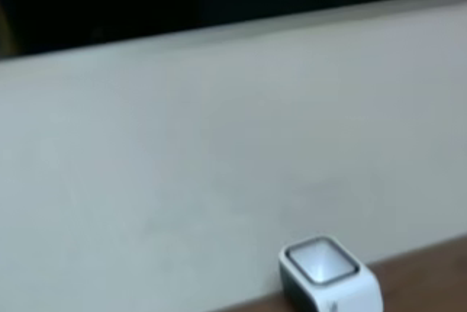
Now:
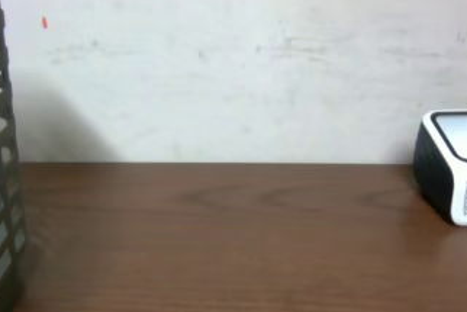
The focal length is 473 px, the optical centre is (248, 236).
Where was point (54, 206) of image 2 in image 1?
out of view
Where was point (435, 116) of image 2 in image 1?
[289, 251]
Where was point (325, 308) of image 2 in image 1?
out of view
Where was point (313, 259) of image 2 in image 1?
out of view
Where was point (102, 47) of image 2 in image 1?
out of view
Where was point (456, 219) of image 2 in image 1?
out of view
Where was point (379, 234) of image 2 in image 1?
out of view
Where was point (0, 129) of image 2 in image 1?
out of view
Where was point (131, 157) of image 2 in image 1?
out of view
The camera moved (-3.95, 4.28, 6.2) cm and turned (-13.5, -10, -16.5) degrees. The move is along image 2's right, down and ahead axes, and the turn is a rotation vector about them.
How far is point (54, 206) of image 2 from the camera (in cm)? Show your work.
Same point in image 1: out of view, so can't triangulate
Depth: about 51.2 cm
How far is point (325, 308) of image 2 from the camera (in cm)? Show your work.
Same point in image 1: out of view, so can't triangulate
Depth: about 37.9 cm
